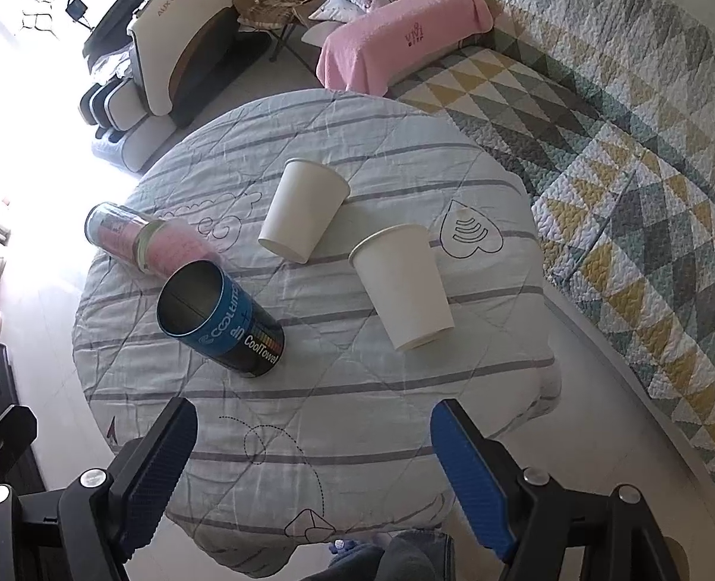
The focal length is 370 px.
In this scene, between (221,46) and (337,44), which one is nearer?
(337,44)

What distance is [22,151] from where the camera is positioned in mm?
1781

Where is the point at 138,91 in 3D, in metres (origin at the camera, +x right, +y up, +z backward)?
(-0.987, 0.964, -1.312)

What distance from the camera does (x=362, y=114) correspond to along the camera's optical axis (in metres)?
0.441

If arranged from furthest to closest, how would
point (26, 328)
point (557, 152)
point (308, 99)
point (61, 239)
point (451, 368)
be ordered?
point (61, 239) → point (26, 328) → point (557, 152) → point (308, 99) → point (451, 368)

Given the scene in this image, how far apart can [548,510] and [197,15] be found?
1998mm

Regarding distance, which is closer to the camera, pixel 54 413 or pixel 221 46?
pixel 54 413

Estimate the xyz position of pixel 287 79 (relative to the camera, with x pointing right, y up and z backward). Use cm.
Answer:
(-32.6, 110.0, -165.2)

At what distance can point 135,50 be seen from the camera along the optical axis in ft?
3.672

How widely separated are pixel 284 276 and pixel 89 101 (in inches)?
75.95

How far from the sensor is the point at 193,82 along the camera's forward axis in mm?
1510

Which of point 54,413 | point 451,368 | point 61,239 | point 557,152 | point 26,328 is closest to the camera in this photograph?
point 451,368

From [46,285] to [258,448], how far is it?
1925 millimetres

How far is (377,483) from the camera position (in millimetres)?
279

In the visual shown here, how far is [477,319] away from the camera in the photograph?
31.9 cm

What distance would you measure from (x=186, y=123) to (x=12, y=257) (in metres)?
1.534

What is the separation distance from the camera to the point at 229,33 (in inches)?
59.45

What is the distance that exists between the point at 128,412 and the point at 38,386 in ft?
5.074

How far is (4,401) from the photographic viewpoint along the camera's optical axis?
42.17 inches

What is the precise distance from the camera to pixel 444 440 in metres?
0.109

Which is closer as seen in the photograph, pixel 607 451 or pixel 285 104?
pixel 285 104

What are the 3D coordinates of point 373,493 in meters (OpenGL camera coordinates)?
(0.018, -0.170, -0.276)

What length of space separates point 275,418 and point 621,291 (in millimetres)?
737
